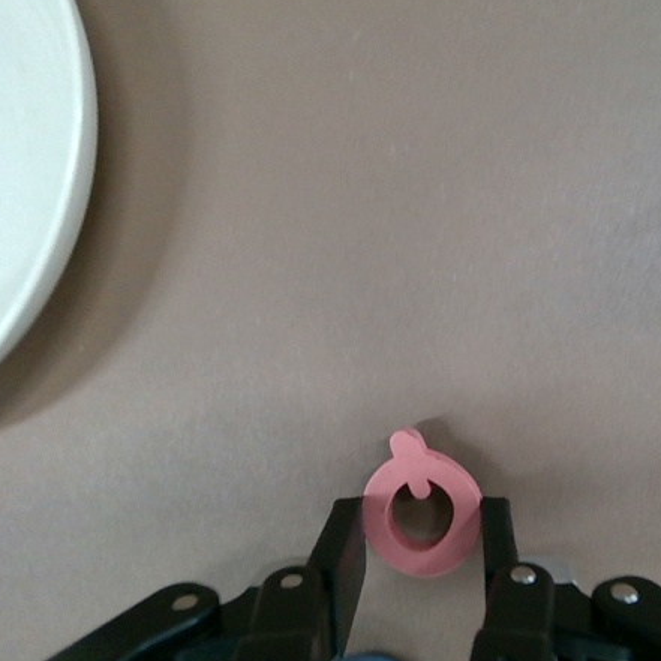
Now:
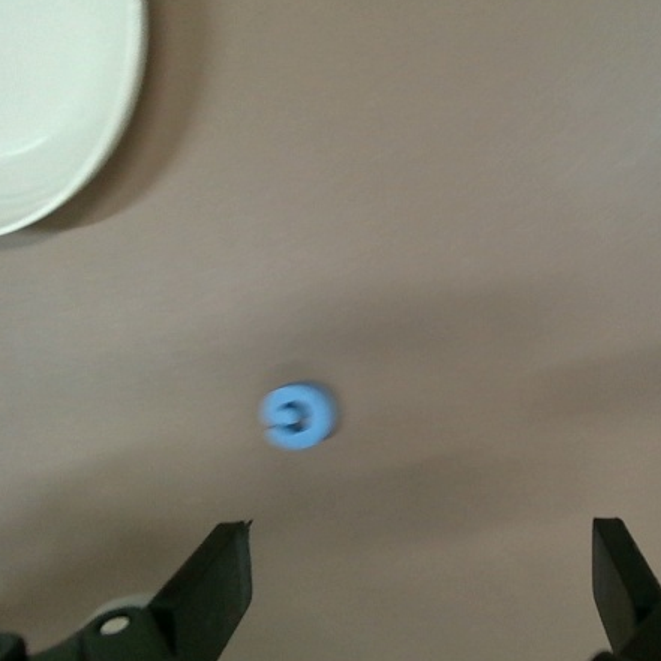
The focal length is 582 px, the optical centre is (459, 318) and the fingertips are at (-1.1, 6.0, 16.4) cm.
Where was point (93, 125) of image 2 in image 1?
[12, 274]
